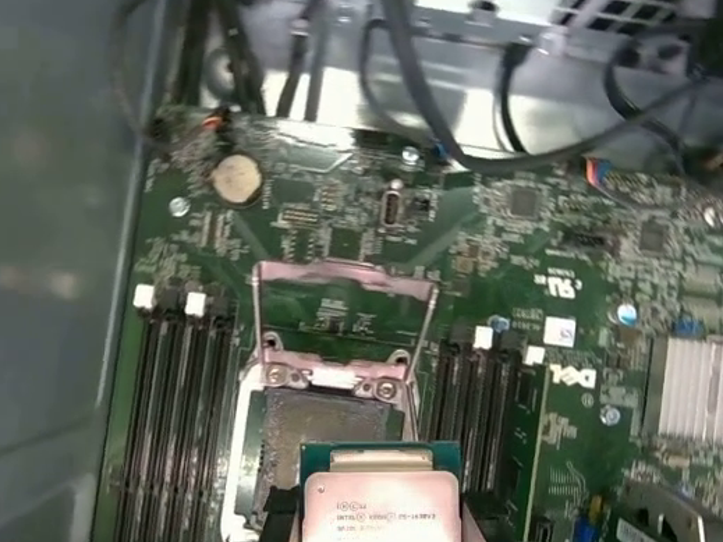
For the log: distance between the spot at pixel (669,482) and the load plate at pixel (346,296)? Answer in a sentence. The straight-line distance between the spot at pixel (669,482) and the load plate at pixel (346,296) is 16.2cm.
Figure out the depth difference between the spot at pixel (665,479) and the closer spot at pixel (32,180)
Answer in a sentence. The spot at pixel (665,479) is more remote from the camera than the spot at pixel (32,180) by 7.7cm.
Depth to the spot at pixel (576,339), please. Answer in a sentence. Relative to the camera, the spot at pixel (576,339) sits at a depth of 23.9cm.
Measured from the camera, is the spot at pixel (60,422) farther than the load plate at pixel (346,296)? No.
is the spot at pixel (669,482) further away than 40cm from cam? No.
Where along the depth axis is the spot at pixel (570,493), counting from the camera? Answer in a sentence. The camera sees the spot at pixel (570,493) at a depth of 23.3cm.
